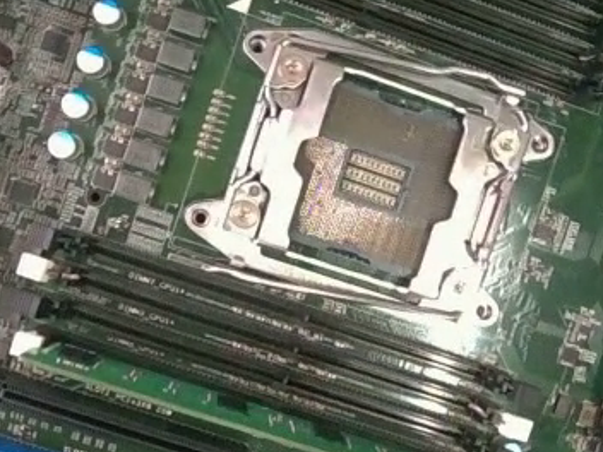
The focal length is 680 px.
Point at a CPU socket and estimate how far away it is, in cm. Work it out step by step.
Pixel: (377, 166)
Endpoints: (339, 297), (400, 58)
Apparent size = sqrt((400 - 339)^2 + (297 - 58)^2) = 247 px
Physical size: about 7.6 cm
Depth = focal length * physical size / apparent size = 680 * 7.6 / 247 = 20.9 cm
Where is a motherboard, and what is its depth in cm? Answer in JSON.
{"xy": [274, 158], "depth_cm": 20.2}
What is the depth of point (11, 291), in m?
0.204
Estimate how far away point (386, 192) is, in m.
0.210
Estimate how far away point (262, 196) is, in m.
0.206
